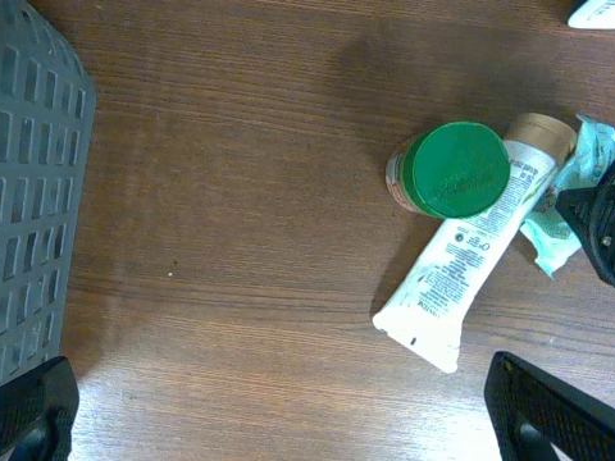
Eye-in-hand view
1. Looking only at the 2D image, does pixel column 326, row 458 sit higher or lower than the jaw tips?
lower
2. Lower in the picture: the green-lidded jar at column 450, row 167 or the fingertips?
the fingertips
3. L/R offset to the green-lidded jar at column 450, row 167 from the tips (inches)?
4.3 in to the right
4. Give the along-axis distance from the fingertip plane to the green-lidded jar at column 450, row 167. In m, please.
roughly 0.197 m
